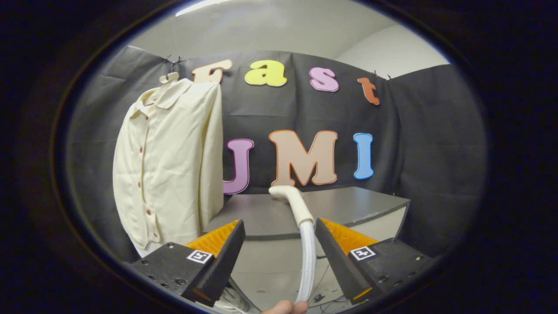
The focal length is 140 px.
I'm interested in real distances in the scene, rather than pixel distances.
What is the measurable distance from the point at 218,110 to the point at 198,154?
135mm

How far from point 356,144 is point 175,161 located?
0.834m

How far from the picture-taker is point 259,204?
41.5 centimetres

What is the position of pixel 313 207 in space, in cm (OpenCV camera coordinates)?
(8.7, 14.3, 37.6)

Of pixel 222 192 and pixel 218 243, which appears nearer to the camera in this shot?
pixel 218 243

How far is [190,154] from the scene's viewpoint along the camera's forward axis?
0.256m

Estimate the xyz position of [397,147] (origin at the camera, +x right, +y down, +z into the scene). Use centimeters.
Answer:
(86.0, -13.4, 80.6)

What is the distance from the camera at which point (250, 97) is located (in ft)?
2.107

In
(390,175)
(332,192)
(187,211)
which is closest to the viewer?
(187,211)

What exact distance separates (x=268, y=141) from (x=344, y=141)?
410 mm

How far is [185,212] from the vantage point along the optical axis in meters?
0.233

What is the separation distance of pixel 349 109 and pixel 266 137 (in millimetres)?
535

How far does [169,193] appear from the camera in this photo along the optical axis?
0.763 ft

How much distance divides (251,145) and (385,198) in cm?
59.8

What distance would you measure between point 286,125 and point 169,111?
522 millimetres

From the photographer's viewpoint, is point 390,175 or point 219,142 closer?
point 219,142

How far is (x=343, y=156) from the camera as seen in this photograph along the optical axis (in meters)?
0.731

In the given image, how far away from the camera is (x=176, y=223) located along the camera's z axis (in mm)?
223

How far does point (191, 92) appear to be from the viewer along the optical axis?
27.5 cm

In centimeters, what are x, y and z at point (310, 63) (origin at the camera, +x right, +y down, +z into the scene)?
(17.7, -73.1, 69.4)

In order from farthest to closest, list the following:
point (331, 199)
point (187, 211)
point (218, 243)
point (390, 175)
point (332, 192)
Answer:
point (390, 175)
point (332, 192)
point (331, 199)
point (187, 211)
point (218, 243)

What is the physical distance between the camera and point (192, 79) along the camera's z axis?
580 mm
